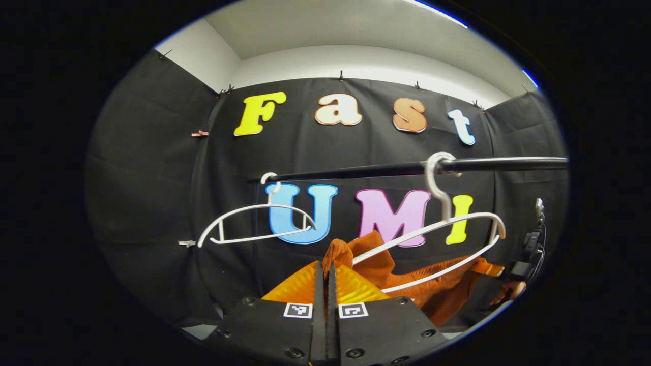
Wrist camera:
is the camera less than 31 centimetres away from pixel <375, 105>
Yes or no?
No.
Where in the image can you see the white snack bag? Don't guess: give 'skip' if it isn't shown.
skip
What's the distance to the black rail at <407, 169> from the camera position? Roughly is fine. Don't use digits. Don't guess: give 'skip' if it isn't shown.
Nineteen centimetres.
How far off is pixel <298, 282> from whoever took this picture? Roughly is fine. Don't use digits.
Nine centimetres.
